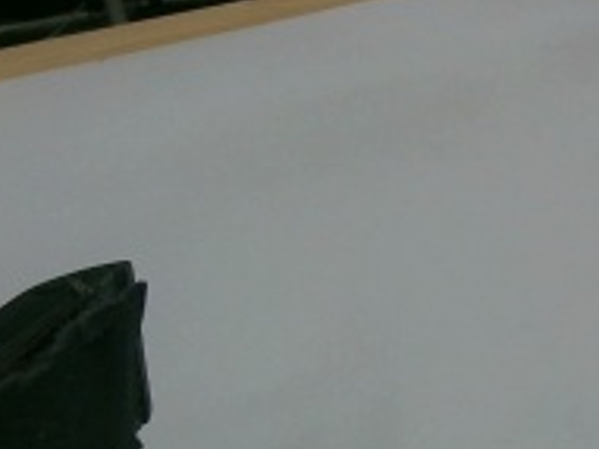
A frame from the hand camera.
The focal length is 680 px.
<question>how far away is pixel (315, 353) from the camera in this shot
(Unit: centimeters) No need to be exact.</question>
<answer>22</answer>
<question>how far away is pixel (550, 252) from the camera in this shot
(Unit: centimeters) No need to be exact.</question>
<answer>24</answer>
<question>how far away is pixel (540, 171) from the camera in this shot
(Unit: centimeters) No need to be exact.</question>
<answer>28</answer>
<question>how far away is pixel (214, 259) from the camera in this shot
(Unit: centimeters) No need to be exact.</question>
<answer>26</answer>
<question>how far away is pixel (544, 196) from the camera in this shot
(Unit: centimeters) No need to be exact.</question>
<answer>27</answer>
